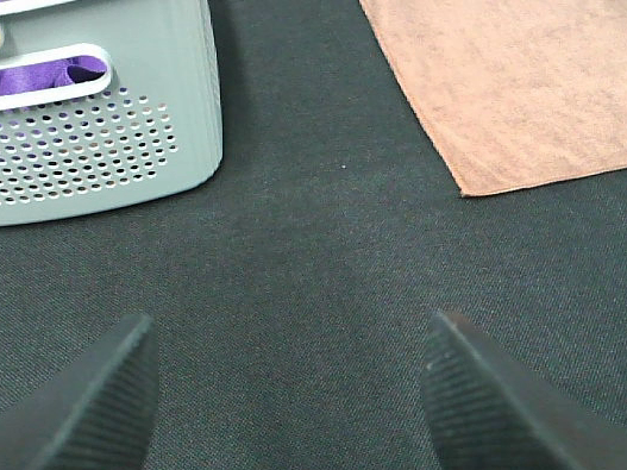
1. what is distance of the purple cloth to the camera
I need it in cm.
35.8 cm
2. Distance between pixel (142, 353) and pixel (578, 239) please
I need it in cm.
40.4 cm
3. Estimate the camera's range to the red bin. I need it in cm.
not in this picture
4. How far is pixel (206, 463) located from pixel (333, 250)? I need it in cm.
16.9 cm
